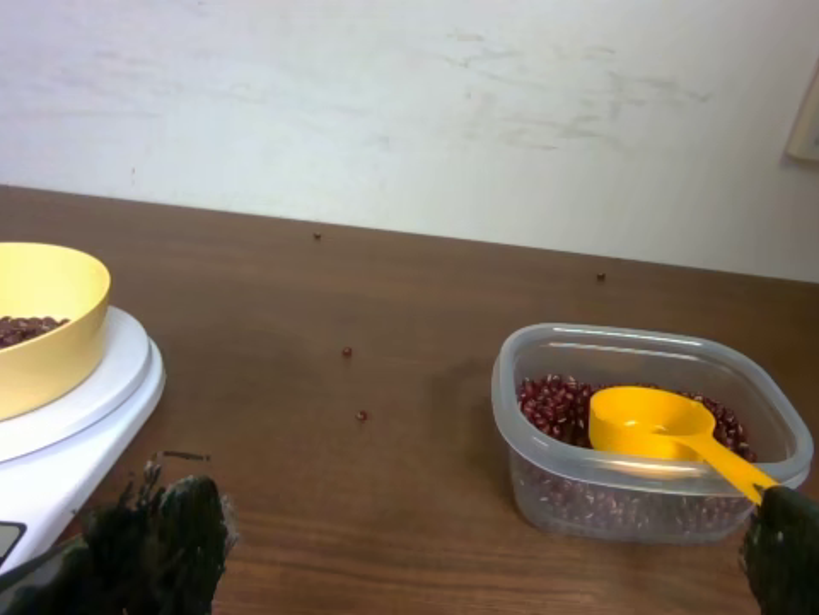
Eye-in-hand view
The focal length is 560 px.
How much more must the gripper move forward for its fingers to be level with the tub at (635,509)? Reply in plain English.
Moving straight along its axis, the tool tip reaches the level of the tub at (635,509) after 13.4 centimeters.
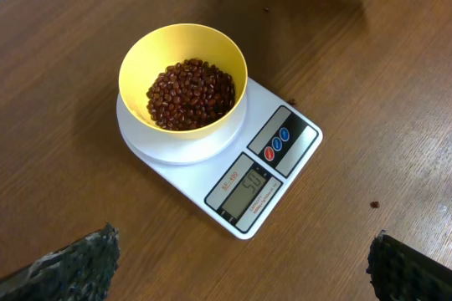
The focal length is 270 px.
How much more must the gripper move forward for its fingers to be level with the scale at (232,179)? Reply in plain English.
Moving straight along its axis, the tool tip reaches the level of the scale at (232,179) after 17.4 centimeters.
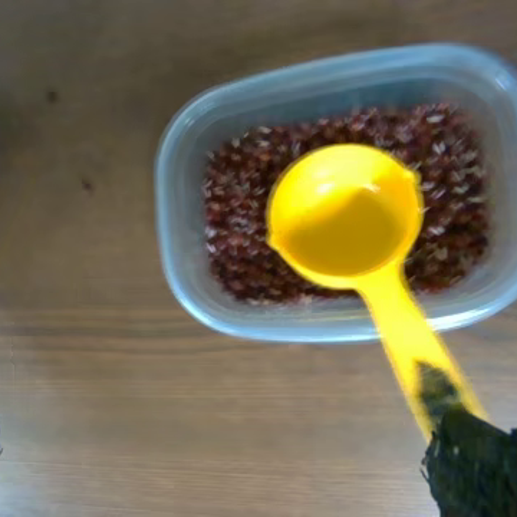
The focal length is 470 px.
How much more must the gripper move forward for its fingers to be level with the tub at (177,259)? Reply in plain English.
Moving straight along its axis, the tool tip reaches the level of the tub at (177,259) after 12.6 centimeters.
